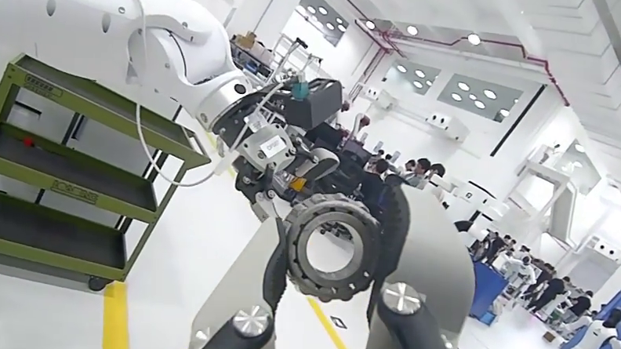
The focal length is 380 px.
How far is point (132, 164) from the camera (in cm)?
163.9
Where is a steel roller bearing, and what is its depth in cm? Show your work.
Location: (325, 209)
Opposite edges: (331, 195), (335, 299)
Span in pixels = √((335 − 331)² + (299 − 195)²) = 104 px
Physical span ≈ 3.5 cm
Depth = focal length × physical span / span in pixels = 380 × 3.5 / 104 = 12.8 cm
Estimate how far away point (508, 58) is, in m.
6.135
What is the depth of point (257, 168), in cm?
42.4
